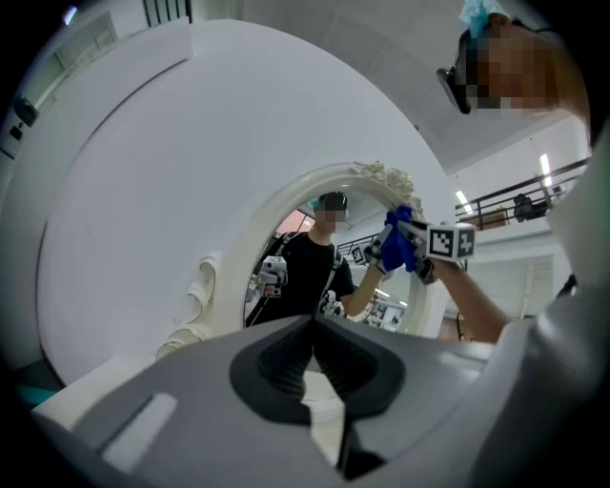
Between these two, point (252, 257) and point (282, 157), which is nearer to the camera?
point (252, 257)

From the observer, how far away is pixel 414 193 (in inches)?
13.86

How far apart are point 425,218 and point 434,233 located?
7.52 inches

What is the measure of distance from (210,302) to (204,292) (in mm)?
21

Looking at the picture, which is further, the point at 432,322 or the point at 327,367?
the point at 432,322

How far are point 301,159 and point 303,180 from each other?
0.075 m

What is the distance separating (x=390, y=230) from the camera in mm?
389

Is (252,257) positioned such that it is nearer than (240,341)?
No

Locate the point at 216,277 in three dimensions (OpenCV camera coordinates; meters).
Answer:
(-0.148, 0.055, 0.209)

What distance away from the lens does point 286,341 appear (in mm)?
77

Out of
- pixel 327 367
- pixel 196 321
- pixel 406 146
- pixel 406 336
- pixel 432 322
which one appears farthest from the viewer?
pixel 406 146

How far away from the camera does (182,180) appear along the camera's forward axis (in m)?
0.238

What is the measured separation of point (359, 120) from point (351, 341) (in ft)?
2.121

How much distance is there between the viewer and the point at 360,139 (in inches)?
15.38

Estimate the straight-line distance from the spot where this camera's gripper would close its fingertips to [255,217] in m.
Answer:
0.195

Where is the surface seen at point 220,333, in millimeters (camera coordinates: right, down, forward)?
(-151, 154, 204)

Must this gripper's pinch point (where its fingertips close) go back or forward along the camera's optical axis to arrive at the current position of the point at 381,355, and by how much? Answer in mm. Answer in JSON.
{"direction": "back", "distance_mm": 59}

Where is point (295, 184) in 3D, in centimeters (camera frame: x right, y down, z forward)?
(-2.4, -11.8, 26.9)

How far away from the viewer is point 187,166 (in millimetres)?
244

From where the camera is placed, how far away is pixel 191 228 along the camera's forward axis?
0.231 meters

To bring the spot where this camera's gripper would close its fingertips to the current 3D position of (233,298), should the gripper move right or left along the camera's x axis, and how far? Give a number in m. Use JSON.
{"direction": "left", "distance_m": 0.134}

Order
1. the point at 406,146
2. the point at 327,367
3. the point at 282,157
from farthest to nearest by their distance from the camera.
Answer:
the point at 406,146 > the point at 282,157 > the point at 327,367

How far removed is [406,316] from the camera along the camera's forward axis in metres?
0.363

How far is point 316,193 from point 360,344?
0.279 meters

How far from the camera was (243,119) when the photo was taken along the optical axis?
0.295 m

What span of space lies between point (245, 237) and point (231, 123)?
32.4cm

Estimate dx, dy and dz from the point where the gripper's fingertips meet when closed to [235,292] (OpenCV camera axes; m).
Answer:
(-0.131, 0.028, 0.114)
